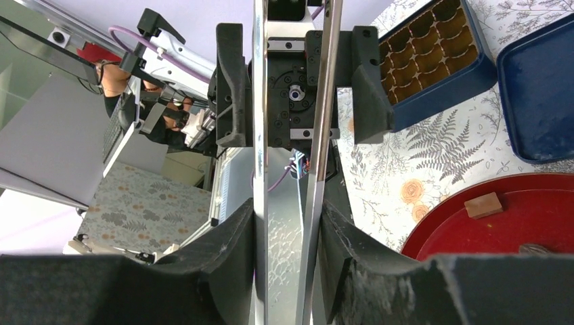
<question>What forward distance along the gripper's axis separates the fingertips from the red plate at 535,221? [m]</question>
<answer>Approx. 0.072 m</answer>
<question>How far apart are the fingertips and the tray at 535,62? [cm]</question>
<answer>Approx. 42.2 cm</answer>
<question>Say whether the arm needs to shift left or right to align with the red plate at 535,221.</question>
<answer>Right</answer>
